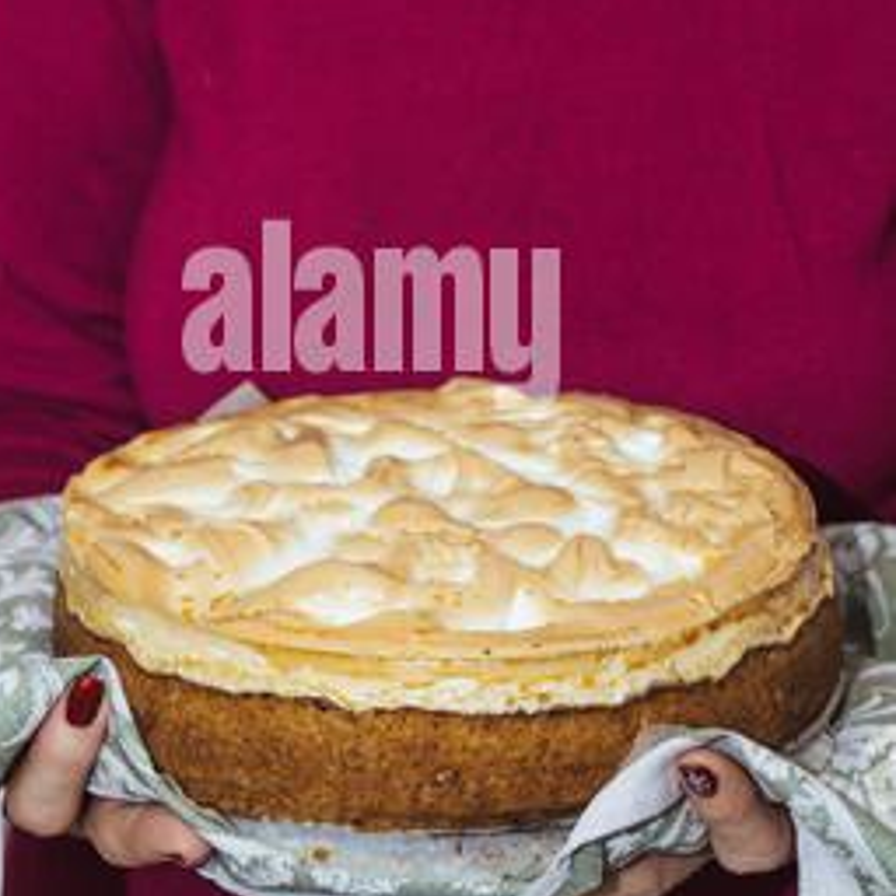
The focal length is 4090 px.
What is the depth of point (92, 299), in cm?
172.0
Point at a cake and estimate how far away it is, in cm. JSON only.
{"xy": [442, 596], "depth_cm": 133.8}
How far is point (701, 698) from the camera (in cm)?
133.9
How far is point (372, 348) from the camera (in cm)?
166.5
